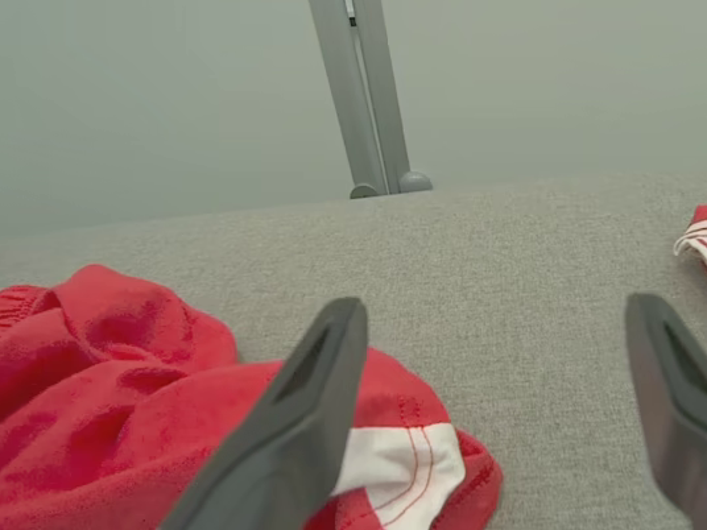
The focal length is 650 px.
Query: please estimate depth for the spot at pixel [478, 50]
[cm]
Result: 72.0
Query: the depth at the spot at pixel [305, 164], in cm?
Result: 81.4
Query: Give me the depth of the spot at pixel [447, 360]. [cm]
Result: 28.7
Query: Please report the distance between the lens and the spot at pixel [292, 140]. [cm]
Result: 80.2
